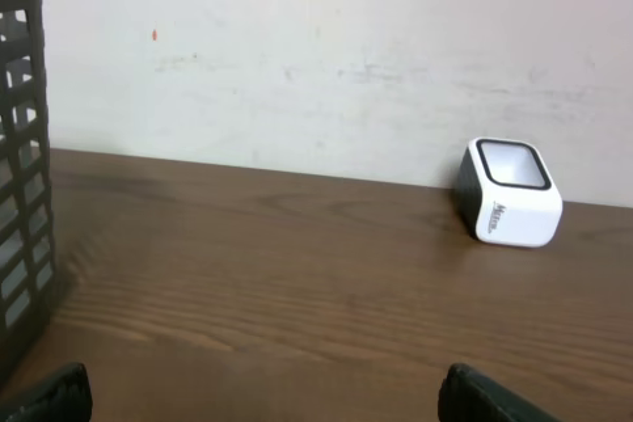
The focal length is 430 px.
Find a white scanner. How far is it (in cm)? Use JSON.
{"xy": [511, 193], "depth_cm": 45.7}
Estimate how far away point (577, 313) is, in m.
0.387
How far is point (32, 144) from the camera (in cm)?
26.5
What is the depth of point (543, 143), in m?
0.560
